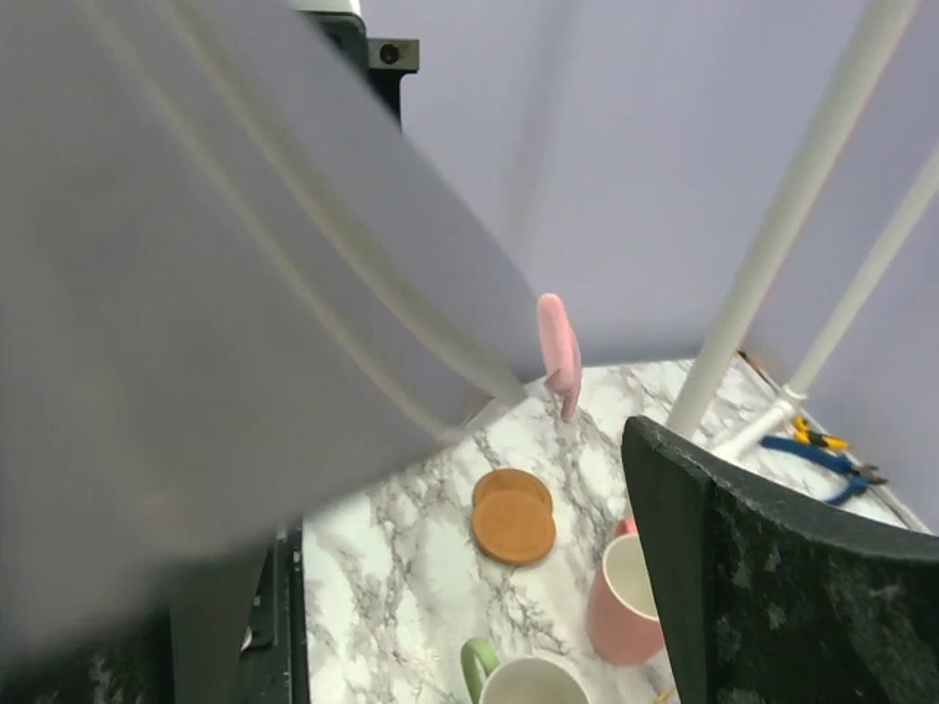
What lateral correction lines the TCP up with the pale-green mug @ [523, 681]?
right by 0.043 metres
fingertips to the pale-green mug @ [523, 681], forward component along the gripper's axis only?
0.009 metres
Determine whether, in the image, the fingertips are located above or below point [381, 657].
above
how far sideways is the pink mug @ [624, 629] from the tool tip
right by 0.131 metres
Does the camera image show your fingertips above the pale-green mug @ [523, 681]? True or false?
true
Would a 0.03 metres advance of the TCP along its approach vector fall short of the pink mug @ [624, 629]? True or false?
true
